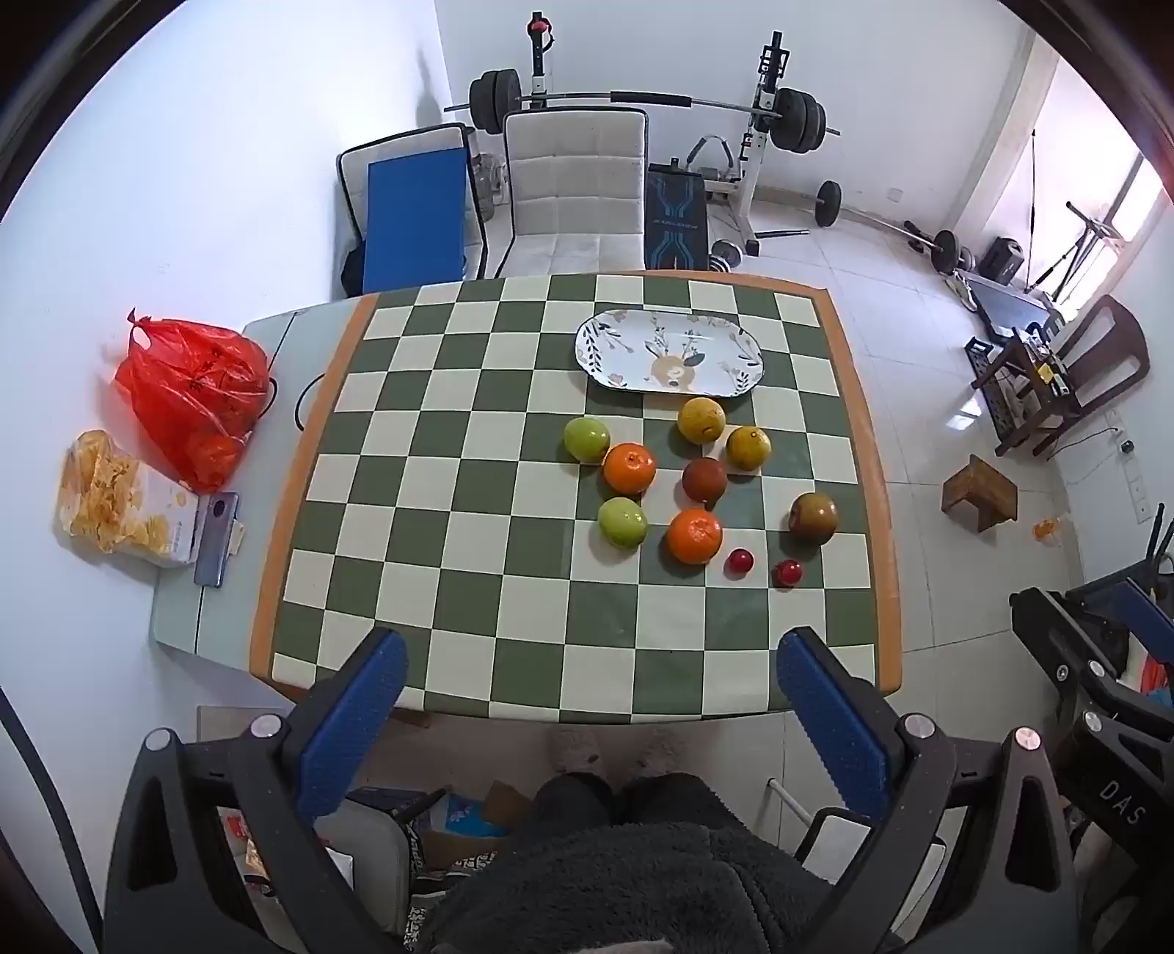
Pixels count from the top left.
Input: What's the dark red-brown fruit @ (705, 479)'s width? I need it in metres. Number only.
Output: 0.055
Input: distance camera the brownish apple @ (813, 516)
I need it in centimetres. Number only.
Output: 49.0
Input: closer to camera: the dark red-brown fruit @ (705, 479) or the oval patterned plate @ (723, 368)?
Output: dark red-brown fruit
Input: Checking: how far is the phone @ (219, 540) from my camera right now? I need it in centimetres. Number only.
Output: 52.9
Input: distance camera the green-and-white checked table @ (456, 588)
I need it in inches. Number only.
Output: 20.2
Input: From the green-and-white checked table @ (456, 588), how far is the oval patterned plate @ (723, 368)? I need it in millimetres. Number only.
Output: 479
